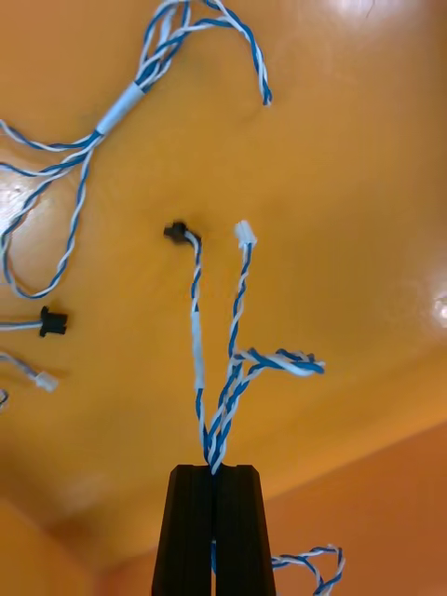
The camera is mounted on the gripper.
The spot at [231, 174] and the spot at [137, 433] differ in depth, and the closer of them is the spot at [231, 174].
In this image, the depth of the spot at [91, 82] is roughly 121 mm.
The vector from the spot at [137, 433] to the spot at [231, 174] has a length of 129 mm.
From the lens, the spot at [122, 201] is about 137 mm away.
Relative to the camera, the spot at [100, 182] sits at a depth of 134 mm.
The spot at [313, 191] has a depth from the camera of 139 mm.
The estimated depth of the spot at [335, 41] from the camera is 120 mm.
